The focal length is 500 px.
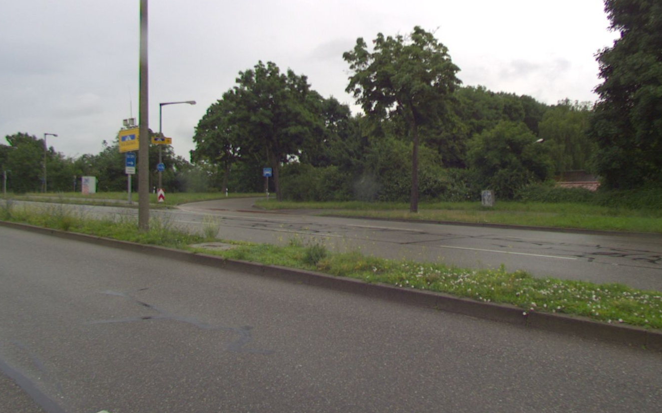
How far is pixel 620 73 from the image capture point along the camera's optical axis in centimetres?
2056

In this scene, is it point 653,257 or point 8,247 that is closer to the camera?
point 653,257

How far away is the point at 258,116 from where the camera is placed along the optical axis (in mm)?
39112

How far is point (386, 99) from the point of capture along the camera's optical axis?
909 inches

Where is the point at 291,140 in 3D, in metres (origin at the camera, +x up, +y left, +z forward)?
(5.02, 3.07, 38.90)

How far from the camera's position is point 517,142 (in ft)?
89.9

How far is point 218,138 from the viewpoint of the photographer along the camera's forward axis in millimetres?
64626

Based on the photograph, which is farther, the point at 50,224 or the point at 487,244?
the point at 50,224

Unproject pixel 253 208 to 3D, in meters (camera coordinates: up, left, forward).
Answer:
(-0.10, 6.34, 41.40)

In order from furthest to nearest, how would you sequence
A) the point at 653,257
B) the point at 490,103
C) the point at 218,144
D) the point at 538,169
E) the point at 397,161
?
the point at 218,144
the point at 490,103
the point at 397,161
the point at 538,169
the point at 653,257

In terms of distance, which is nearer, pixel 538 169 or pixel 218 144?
pixel 538 169

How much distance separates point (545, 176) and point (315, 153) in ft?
97.1

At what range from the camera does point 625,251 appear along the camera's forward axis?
33.6ft

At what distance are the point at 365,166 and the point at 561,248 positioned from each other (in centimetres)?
2297

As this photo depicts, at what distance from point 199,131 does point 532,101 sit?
47824mm

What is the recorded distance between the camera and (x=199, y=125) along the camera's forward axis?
68.4 m

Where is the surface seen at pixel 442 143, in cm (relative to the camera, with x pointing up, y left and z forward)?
(575, -1045, 4576)

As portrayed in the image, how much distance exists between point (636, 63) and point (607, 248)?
1366cm

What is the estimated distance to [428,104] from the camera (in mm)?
21181

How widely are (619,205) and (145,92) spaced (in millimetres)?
20163

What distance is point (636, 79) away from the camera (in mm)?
20404

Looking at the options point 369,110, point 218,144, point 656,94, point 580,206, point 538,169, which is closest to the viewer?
point 656,94

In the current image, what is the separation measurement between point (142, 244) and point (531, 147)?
2366cm
